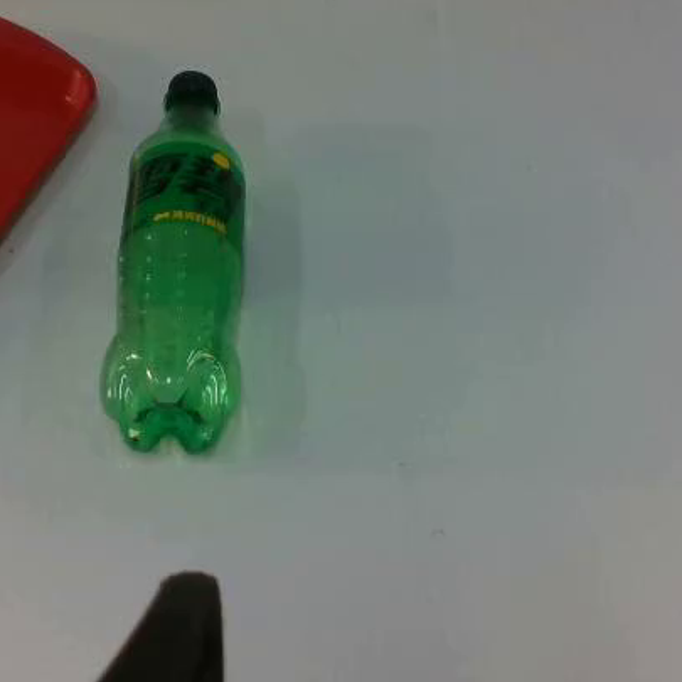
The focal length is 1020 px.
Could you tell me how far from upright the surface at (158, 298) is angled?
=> about 80°
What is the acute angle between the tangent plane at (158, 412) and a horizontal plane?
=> about 80°
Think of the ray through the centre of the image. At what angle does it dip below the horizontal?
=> about 49°
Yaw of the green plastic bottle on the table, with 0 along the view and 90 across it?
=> about 3°
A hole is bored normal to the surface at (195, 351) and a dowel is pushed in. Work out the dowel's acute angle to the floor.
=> about 69°
